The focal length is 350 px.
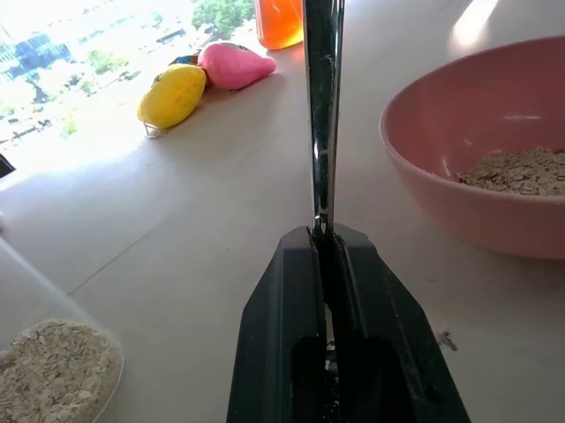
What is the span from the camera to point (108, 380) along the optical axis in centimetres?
15.7

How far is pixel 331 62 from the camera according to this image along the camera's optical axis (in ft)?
0.245

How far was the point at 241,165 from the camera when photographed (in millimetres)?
296

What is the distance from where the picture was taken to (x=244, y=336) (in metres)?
0.064

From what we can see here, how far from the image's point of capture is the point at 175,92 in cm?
41.5

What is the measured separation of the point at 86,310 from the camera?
214mm

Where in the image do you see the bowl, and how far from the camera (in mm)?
[459,207], 122 mm

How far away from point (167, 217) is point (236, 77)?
246 millimetres

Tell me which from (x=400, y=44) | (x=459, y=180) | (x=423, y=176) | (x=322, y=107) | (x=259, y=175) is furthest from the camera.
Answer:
(x=400, y=44)

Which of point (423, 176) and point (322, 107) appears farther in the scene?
point (423, 176)

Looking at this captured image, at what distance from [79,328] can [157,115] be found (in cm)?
31.3

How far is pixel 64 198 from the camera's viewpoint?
1.242 feet

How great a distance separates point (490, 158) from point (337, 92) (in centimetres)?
14.7

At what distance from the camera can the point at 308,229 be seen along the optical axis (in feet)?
0.293

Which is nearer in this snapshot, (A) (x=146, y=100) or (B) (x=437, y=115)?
(B) (x=437, y=115)

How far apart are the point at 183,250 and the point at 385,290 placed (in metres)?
0.182

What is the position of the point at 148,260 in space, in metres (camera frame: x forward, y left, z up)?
(0.234, 0.091, -0.032)

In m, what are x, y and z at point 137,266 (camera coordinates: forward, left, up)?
(0.232, 0.098, -0.036)
